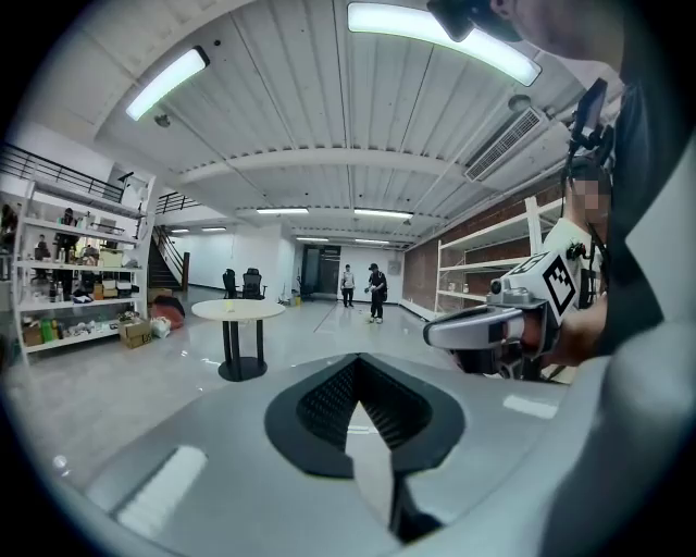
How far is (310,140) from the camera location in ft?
5.650

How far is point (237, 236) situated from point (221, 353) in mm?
4393

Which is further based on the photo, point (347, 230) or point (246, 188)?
point (347, 230)

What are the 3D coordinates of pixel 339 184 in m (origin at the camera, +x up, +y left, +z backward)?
(1.713, 0.243, -2.816)

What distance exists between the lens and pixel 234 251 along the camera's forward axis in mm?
4798

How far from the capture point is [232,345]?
1.308 m

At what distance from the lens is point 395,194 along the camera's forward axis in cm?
300.4

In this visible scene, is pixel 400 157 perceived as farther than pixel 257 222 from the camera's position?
No

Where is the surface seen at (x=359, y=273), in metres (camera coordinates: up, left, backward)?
(0.095, -0.226, -5.633)

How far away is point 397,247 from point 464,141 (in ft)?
13.988

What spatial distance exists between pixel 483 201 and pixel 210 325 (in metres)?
5.580

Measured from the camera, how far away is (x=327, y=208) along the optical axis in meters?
3.889

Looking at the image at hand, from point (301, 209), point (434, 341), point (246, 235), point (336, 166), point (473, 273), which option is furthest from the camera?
point (246, 235)

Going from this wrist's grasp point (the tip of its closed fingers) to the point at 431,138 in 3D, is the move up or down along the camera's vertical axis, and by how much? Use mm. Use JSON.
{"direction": "up", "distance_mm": 1692}

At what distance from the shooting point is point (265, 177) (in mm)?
2525

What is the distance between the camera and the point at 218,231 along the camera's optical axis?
4740 mm

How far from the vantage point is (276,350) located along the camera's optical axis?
2156 mm

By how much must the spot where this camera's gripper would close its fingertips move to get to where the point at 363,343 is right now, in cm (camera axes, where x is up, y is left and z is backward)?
(-112.7, -18.3, -265.8)

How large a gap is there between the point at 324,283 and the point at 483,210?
4.752m

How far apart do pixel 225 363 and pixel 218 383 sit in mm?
345

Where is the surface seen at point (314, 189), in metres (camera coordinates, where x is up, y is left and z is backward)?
(1.741, 0.764, -3.033)

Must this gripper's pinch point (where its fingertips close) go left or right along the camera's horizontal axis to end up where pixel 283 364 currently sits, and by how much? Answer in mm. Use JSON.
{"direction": "left", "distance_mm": 878}

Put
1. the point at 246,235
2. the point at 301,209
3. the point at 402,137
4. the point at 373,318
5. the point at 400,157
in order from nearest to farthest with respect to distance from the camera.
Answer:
the point at 402,137, the point at 400,157, the point at 301,209, the point at 373,318, the point at 246,235

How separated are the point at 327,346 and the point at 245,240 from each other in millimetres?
4518

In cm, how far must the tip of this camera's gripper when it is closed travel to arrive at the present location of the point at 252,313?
157.0

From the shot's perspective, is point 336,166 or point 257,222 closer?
point 336,166

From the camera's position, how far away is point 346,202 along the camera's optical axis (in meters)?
3.581
